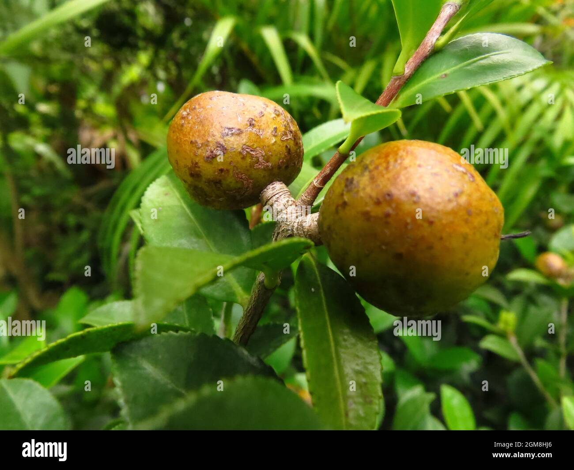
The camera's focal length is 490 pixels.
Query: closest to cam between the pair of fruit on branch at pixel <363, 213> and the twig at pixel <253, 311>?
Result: pair of fruit on branch
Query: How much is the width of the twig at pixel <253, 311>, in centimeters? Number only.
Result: 0.5
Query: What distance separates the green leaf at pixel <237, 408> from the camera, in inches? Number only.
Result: 3.9
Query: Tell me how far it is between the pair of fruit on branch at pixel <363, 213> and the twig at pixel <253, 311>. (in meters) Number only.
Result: 0.046
